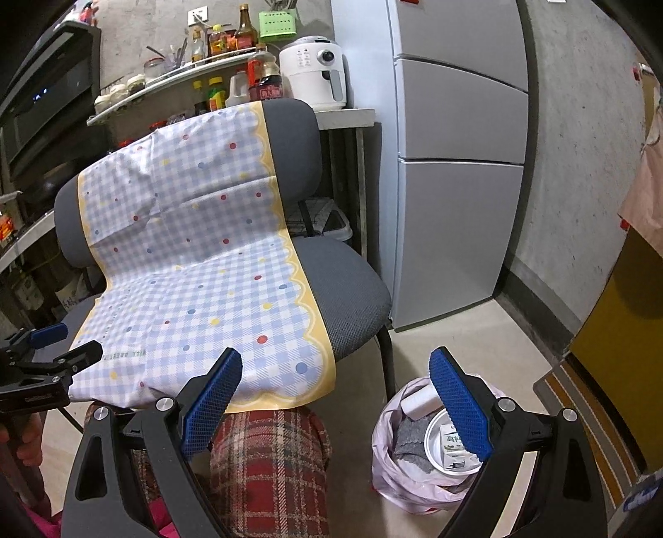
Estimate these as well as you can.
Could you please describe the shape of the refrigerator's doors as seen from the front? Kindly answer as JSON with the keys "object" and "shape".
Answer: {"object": "refrigerator doors", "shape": "rectangular"}
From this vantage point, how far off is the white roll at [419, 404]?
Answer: 41 cm
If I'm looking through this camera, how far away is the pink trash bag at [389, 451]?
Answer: 38 cm
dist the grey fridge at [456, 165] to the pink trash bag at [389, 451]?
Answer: 68 cm
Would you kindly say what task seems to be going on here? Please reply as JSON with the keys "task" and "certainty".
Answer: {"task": "handling or arranging a cloth draped over a chair, possibly to fold it", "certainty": "medium"}
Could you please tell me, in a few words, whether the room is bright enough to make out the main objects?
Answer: Yes, it is adequately lit.
